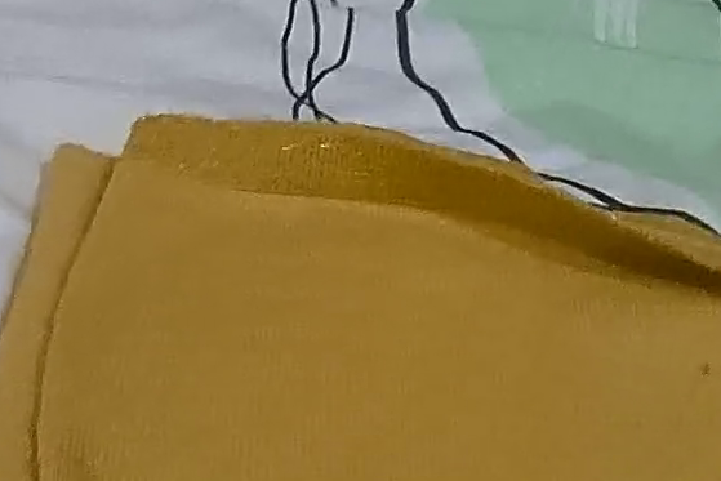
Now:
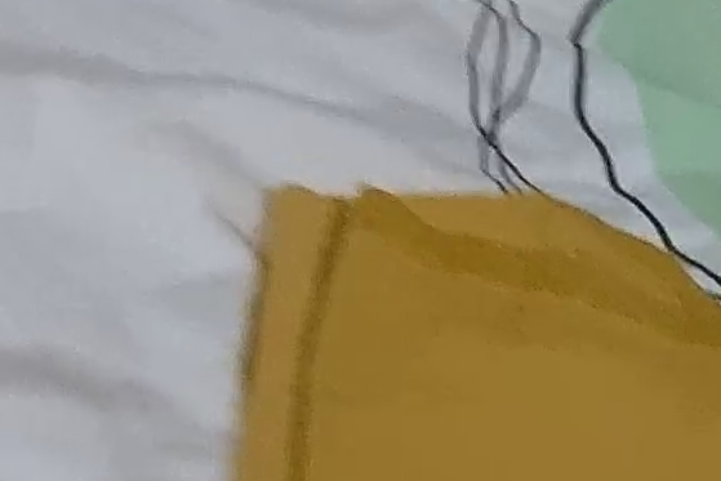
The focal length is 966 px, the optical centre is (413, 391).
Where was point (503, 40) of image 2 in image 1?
[316, 17]
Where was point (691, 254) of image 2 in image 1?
[552, 173]
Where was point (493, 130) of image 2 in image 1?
[307, 91]
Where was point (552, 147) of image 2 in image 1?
[377, 99]
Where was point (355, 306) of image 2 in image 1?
[131, 240]
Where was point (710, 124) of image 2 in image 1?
[558, 58]
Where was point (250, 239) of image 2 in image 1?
[27, 207]
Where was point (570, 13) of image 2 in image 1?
out of view
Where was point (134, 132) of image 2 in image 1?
out of view
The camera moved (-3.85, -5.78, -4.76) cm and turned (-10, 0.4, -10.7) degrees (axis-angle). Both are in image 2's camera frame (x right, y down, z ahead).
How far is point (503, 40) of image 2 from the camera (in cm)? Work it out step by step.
Same point in image 1: (316, 17)
Lens distortion: too large to triangulate
Estimated depth ~ 34.2 cm
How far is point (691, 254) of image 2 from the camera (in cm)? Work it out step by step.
Same point in image 1: (552, 173)
Lens distortion: too large to triangulate
Estimated depth ~ 31.4 cm
